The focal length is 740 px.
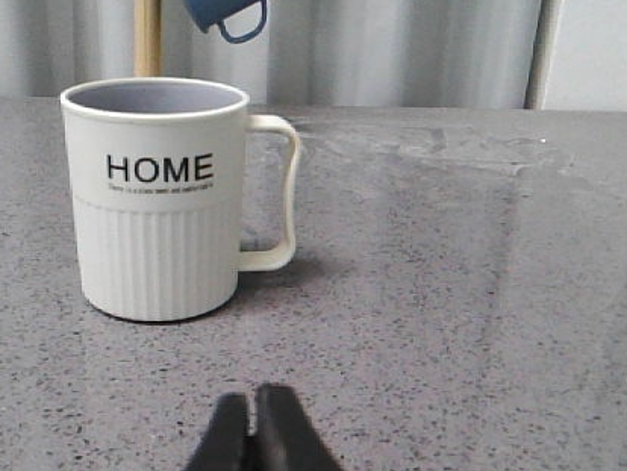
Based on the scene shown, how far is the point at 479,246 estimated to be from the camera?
0.43 metres

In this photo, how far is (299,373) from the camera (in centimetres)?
29.4

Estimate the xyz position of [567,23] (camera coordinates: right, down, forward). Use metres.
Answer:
(0.243, -0.204, 0.743)

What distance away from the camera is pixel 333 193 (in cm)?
50.1

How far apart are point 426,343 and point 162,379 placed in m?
0.11

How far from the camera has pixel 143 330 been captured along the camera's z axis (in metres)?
0.32

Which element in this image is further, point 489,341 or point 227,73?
point 227,73

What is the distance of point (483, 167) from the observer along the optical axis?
57.7 cm

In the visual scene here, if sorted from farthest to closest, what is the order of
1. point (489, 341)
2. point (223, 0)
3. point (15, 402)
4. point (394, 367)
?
point (223, 0), point (489, 341), point (394, 367), point (15, 402)

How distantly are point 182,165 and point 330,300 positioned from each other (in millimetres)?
104

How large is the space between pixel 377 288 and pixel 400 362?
69 mm

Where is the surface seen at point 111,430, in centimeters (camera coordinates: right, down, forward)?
(-7.0, 6.8, 25.2)

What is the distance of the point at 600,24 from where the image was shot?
747mm

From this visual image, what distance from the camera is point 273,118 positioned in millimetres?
338

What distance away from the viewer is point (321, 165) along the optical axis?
1.833ft

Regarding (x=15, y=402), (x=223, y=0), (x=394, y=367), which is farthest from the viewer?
(x=223, y=0)

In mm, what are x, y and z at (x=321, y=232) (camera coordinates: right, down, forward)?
(5, -2, 437)

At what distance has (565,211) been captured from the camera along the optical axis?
1.616 feet

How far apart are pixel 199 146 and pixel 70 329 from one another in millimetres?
99

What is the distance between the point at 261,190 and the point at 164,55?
28.7 cm

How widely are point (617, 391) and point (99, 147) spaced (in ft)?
0.73

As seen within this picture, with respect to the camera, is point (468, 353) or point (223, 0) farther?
point (223, 0)
